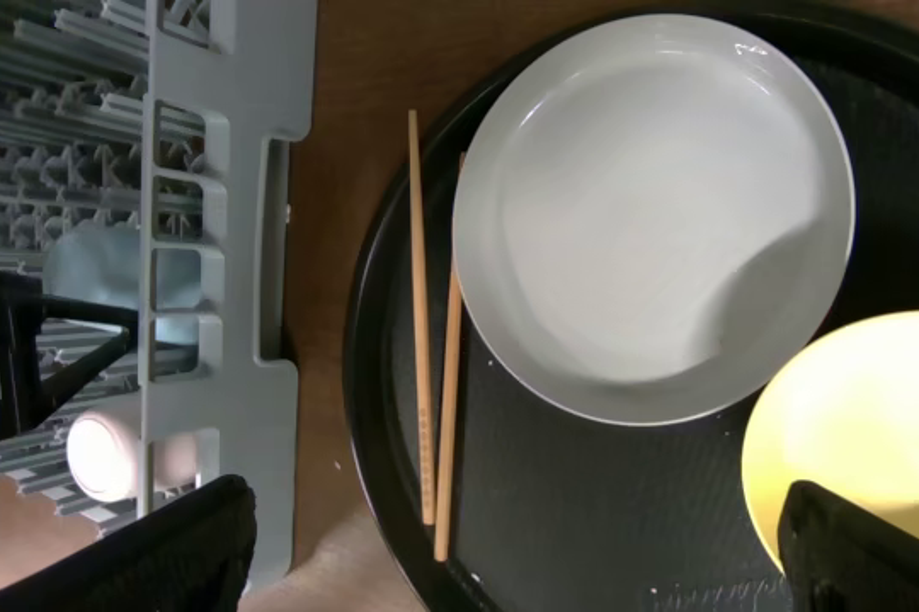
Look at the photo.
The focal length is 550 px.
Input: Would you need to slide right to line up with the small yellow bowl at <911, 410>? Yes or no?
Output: Yes
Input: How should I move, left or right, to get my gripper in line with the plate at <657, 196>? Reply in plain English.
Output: To center on the plate at <657, 196>, the arm must translate right.
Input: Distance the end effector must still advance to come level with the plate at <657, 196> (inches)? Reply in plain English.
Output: For the fingertips to be even with the plate at <657, 196>, the arm must advance 7.6 inches.
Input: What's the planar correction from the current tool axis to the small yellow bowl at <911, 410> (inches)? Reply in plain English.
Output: The alignment correction needed for the small yellow bowl at <911, 410> in gripper coordinates is 6.3 inches right and 2.4 inches down.
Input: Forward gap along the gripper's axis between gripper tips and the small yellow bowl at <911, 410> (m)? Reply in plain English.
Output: Only counting the approach direction, the small yellow bowl at <911, 410> is forward of the fingertip plane by 0.114 meters.
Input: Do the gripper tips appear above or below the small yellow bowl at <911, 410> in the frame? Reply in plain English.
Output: In the frame, the gripper tips are below the small yellow bowl at <911, 410>.
